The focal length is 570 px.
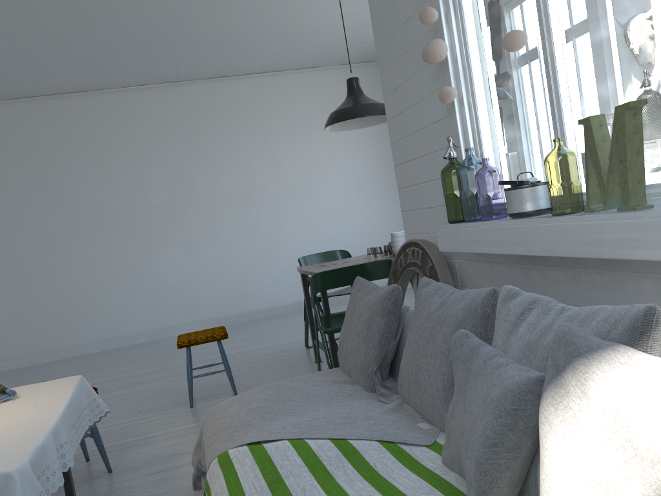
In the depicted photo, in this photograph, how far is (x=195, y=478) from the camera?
314cm

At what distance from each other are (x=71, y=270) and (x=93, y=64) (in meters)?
2.88

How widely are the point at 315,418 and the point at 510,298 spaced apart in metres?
1.00

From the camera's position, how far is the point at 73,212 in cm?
812

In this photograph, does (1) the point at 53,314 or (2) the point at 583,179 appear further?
(1) the point at 53,314

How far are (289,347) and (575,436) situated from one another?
531cm

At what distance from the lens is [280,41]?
24.0 feet

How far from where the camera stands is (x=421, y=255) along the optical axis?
334 cm

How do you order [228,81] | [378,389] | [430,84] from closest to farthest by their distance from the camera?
[378,389], [430,84], [228,81]

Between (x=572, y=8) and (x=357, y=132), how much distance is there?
7180mm

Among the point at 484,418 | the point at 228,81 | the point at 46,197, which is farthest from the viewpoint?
the point at 228,81

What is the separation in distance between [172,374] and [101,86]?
4.42 metres

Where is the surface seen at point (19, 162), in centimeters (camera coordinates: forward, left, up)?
(793, 431, 133)

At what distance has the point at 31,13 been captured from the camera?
533 cm

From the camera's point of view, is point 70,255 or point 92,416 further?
point 70,255

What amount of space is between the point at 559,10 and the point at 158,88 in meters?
7.28

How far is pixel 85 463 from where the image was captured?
3.83m

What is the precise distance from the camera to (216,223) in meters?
8.60

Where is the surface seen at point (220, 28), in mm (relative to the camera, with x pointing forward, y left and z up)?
(6508, 1251, 2617)

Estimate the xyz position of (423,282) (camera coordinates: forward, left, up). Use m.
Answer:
(2.48, -0.40, -0.10)

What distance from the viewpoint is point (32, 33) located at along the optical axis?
19.0ft

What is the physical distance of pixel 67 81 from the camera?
24.7 ft

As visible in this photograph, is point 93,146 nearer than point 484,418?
No
